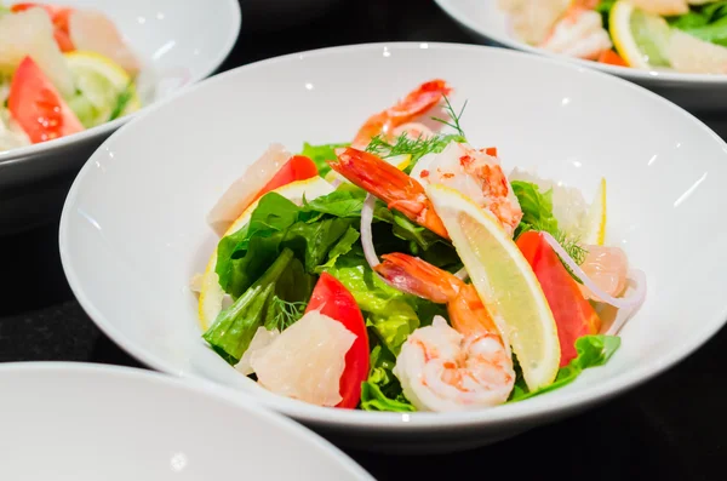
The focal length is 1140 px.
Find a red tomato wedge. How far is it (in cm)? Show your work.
Position in the image: (353, 322)
Endpoints: (327, 273), (358, 404)
Apparent span = sqrt((358 - 327)**2 + (404 - 273)**2) = 135 px
True span ~ 4.4 cm
Depth = focal length * true span / apparent span = 1140 * 4.4 / 135 = 37.2 cm
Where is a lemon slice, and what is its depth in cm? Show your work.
Position in the image: (502, 284)
Endpoints: (439, 184), (553, 381)
Apparent span = sqrt((553 - 439)**2 + (381 - 184)**2) = 228 px
True span ~ 7.5 cm
Depth = focal length * true span / apparent span = 1140 * 7.5 / 228 = 37.5 cm
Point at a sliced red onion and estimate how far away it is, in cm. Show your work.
Position in the image: (594, 286)
Endpoints: (541, 233), (639, 304)
Apparent span = sqrt((639 - 541)**2 + (304 - 233)**2) = 121 px
True span ~ 4.1 cm
Depth = focal length * true span / apparent span = 1140 * 4.1 / 121 = 38.6 cm
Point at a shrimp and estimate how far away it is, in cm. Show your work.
Position in the image: (435, 169)
Endpoints: (331, 166), (515, 198)
Apparent span = sqrt((515 - 331)**2 + (198 - 166)**2) = 187 px
True span ~ 6.5 cm
Depth = focal length * true span / apparent span = 1140 * 6.5 / 187 = 39.6 cm
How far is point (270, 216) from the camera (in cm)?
40.3
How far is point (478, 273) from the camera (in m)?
0.384
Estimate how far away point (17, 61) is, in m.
0.518
